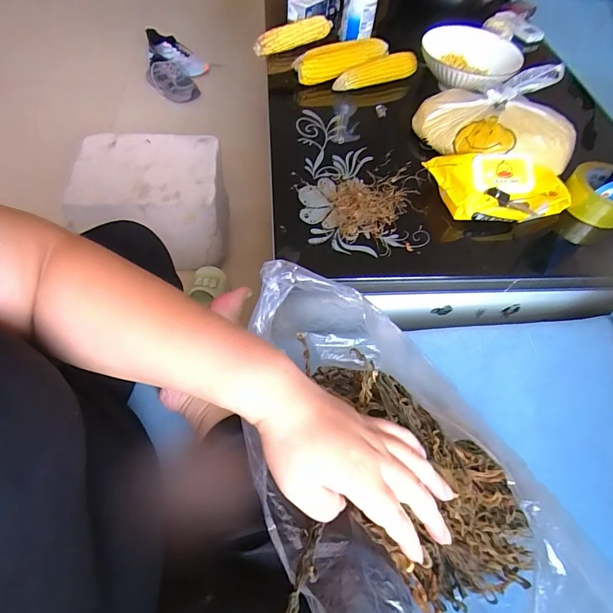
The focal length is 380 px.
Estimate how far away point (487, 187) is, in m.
0.558
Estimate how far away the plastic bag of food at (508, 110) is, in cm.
63.1
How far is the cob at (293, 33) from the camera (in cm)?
81.4
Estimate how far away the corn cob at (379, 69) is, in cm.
75.6
